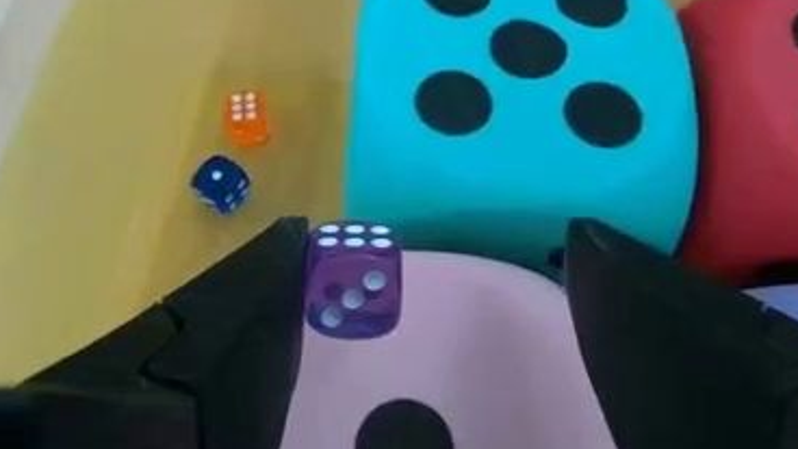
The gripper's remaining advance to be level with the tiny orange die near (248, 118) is 12.2 cm.
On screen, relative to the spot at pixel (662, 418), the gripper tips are higher.
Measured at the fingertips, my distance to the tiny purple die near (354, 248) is 1.4 cm.
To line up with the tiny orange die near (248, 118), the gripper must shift left.
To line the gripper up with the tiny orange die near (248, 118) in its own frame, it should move 5.2 cm left and 2.4 cm down.
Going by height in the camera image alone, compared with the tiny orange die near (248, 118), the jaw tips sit lower.
